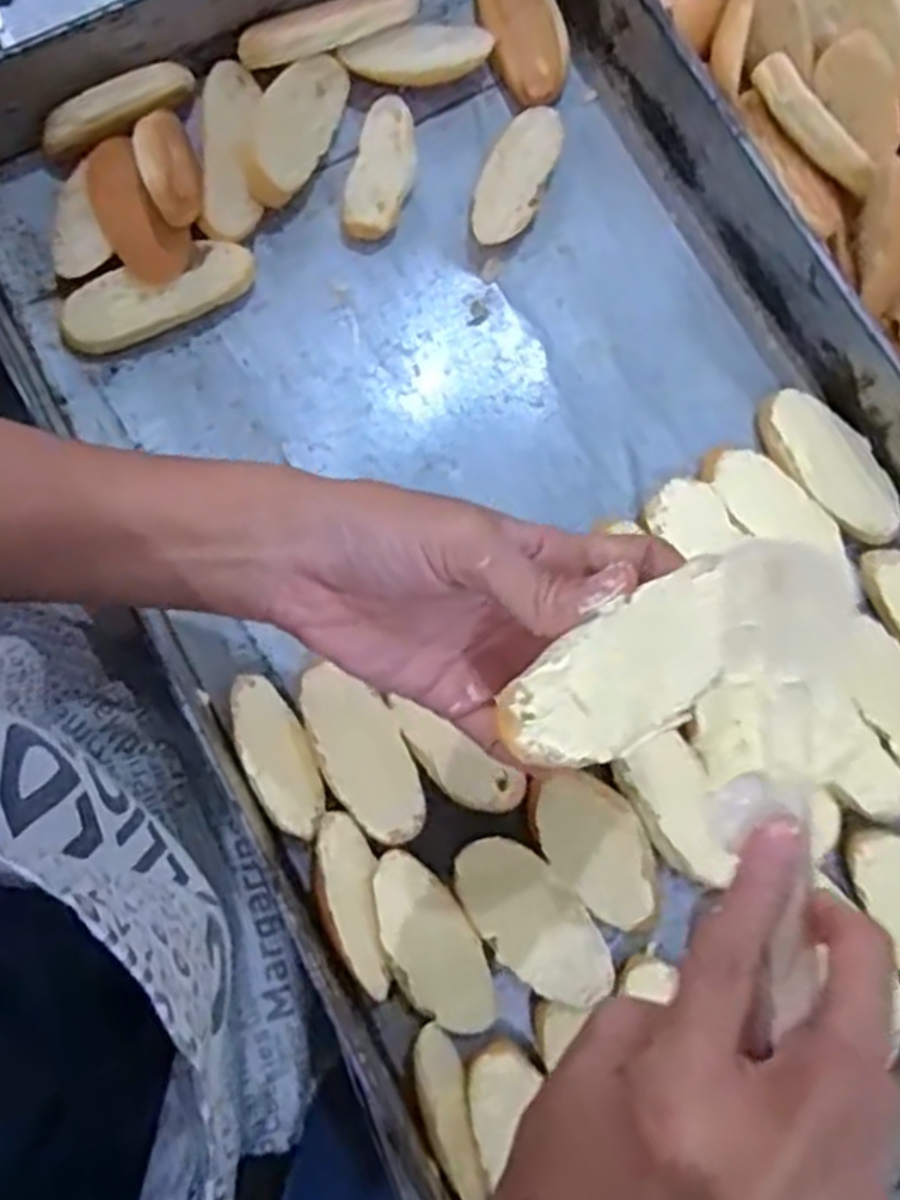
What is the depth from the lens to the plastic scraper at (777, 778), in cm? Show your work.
Edge pixels: (810, 544), (753, 1054)
Actual span across the line of sight ≈ 15.6 cm
Span in pixels = sqrt((810 - 753)^2 + (1054 - 544)^2) = 513 px
Focal length ≈ 930 px
Distance = focal length * actual span / span in pixels = 930 * 15.6 / 513 = 28.3 cm
